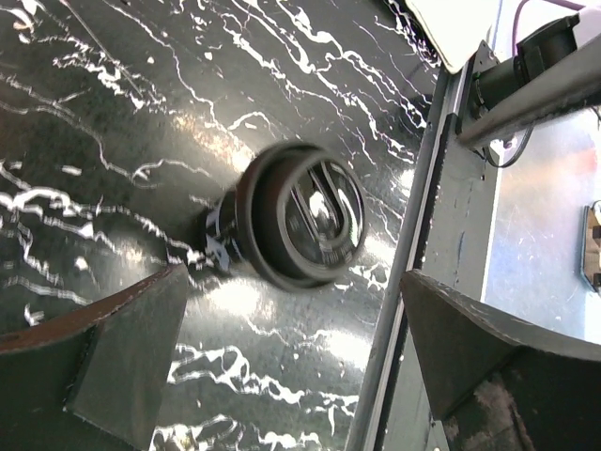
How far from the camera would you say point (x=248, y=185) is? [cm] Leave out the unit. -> 18.4
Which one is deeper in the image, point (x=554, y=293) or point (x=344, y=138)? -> point (x=554, y=293)
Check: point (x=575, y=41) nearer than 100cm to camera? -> yes
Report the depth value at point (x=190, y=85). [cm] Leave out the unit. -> 28.6
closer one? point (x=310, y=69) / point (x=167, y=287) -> point (x=167, y=287)
